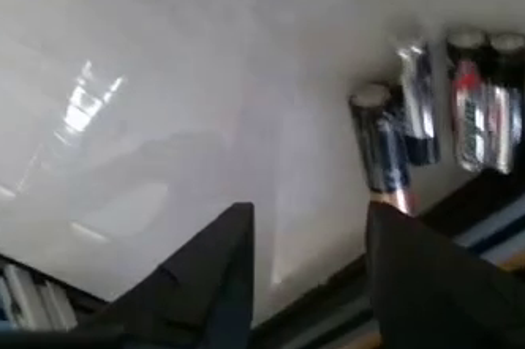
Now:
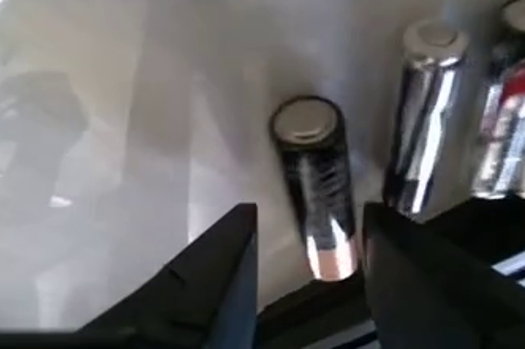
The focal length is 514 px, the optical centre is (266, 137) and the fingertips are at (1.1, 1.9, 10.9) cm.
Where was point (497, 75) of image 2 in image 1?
[452, 75]
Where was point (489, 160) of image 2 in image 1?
[462, 135]
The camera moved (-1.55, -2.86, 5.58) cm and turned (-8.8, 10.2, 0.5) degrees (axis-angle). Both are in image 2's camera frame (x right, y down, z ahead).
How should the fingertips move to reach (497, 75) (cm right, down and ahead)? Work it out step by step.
Match in image 1: (452, 75)
Lens distortion: small
With the camera's turn undone = (452, 75) rotated by (8.8, -10.2, -0.5) degrees = (357, -4)
Shift in x = 357 - 497 = -140 px
Pixels from centre = 357 - 266 = 91 px
Depth = (focal length × move right - pixels from centre × move ahead) / shift = (514 × (-1.55) - 91 × 5.58) / (-140) = (-796.7 - 507.78) / (-140) = -1304.48 / (-140) = 9.3 cm
Right of the camera = (x - centre x) × depth / focal length = (497 - 266) × 9.3 / 514 = 4.2 cm
Down from the camera = (y - centre y) × depth / focal length = (75 - 137) × 9.3 / 514 = -1.1 cm
Offset = (right, down, depth) - fingertips = (4.2, -1.1, 9.3) - (1.1, 1.9, 10.9) = (3.1, -3.0, -1.6) cm
Between the fingers? no
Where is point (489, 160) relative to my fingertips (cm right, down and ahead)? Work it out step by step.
Match in image 1: (462, 135)
Lens distortion: small
With the camera's turn undone = (462, 135) rotated by (8.8, -10.2, -0.5) degrees = (364, 56)
Shift in x = 364 - 489 = -125 px
Pixels from centre = 364 - 266 = 98 px
Depth = (focal length × move right - pixels from centre × move ahead) / shift = (514 × (-1.55) - 98 × 5.58) / (-125) = (-796.7 - 546.84) / (-125) = -1343.54 / (-125) = 10.7 cm
Right of the camera = (x - centre x) × depth / focal length = (489 - 266) × 10.7 / 514 = 4.6 cm
Down from the camera = (y - centre y) × depth / focal length = (160 - 137) × 10.7 / 514 = 0.5 cm
Offset = (right, down, depth) - fingertips = (4.6, 0.5, 10.7) - (1.1, 1.9, 10.9) = (3.5, -1.4, -0.2) cm
Between the fingers? maybe
